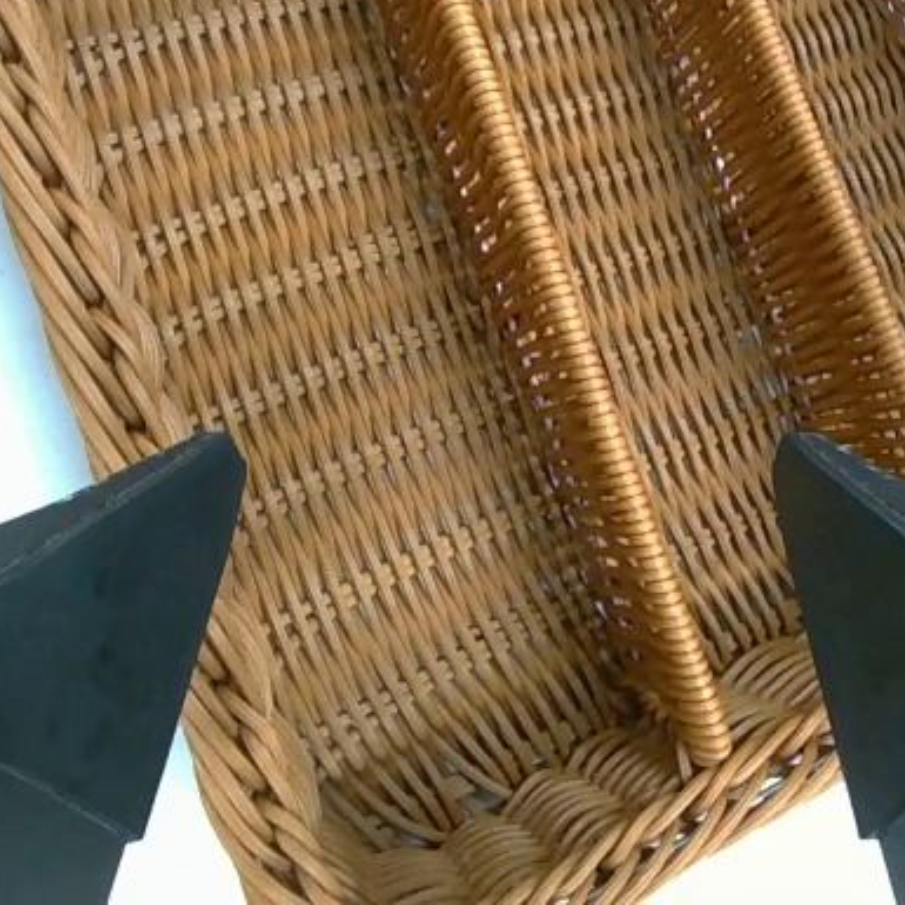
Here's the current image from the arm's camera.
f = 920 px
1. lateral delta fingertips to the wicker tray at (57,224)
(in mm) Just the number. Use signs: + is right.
-90
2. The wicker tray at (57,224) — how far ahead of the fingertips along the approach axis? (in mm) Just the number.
53
